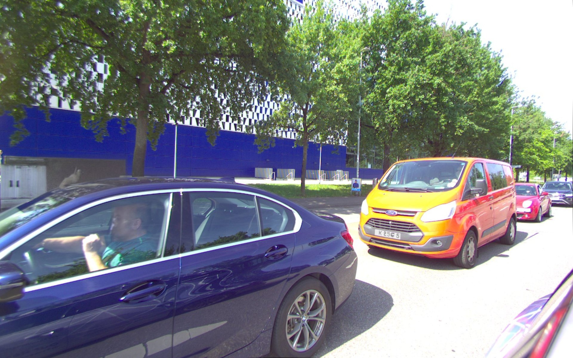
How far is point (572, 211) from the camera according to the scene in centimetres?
1433

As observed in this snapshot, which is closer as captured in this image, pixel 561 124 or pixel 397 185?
pixel 397 185

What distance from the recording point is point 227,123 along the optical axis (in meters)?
30.8

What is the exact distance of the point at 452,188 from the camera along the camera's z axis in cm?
511

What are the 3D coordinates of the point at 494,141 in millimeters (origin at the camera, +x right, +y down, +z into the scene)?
(23424, -3587, 32753)

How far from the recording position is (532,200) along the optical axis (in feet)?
35.5

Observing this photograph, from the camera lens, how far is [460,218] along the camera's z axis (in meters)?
4.86

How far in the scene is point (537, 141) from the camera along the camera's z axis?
1628 inches

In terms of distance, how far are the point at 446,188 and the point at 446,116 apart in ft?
64.6

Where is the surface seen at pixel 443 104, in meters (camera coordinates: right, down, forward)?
(12.18, -5.18, 22.41)

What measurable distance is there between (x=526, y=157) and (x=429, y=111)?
42.2 m

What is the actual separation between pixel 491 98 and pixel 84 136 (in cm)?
3459

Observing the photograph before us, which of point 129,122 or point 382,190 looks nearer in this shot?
point 382,190

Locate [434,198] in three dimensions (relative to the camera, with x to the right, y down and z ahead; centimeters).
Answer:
(254, 37, 497)

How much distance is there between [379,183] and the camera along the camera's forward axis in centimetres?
640

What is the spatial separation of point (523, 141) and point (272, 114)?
45797mm

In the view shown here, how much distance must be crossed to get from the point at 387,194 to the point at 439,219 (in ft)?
3.55

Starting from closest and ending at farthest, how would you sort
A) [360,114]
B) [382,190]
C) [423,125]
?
[382,190] < [360,114] < [423,125]

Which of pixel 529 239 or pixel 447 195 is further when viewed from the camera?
pixel 529 239

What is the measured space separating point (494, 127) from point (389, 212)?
29.3m

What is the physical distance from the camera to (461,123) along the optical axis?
21010 mm

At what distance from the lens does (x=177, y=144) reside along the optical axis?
2765 centimetres

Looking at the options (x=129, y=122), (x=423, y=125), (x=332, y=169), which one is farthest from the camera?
(x=332, y=169)
